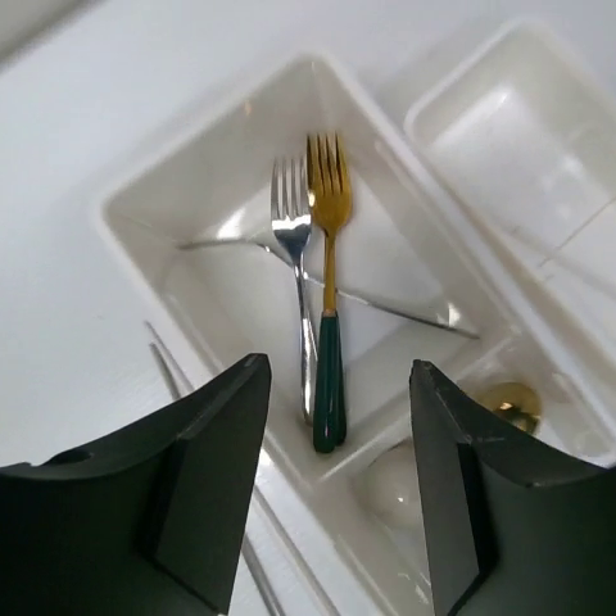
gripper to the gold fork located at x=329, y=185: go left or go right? Left.
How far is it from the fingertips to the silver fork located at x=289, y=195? Approx. 7.7 in.
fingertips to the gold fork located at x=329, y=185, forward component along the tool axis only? Approx. 6.7 in.
